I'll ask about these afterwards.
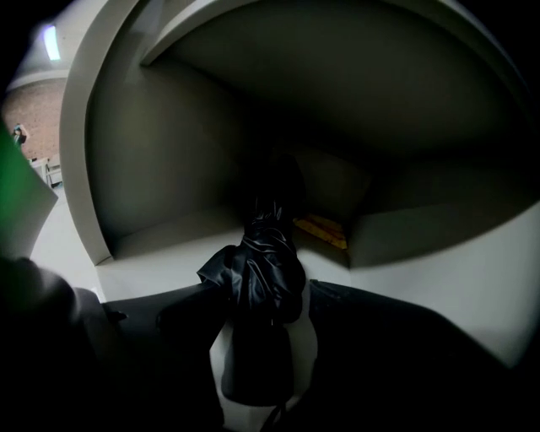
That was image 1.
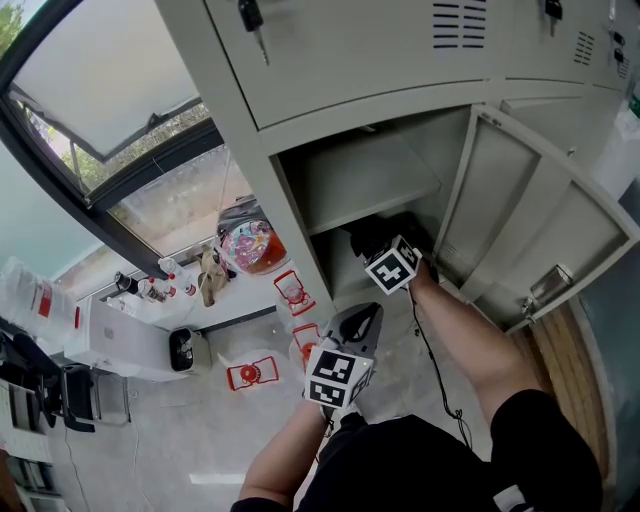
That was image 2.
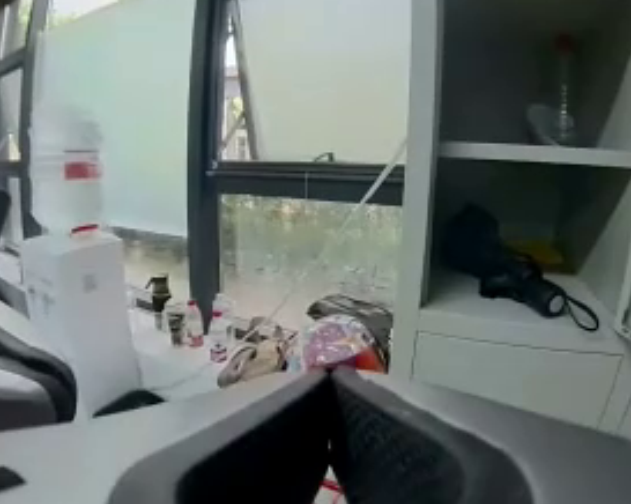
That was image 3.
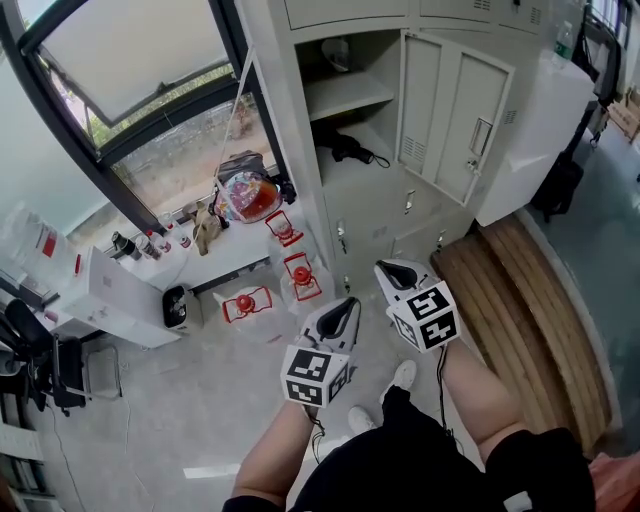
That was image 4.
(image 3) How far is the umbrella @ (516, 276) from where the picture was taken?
432 mm
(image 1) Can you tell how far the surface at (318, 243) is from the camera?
258 mm
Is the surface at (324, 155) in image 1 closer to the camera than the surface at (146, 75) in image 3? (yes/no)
Yes
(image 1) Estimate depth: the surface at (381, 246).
145 mm
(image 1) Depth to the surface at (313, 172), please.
322 mm
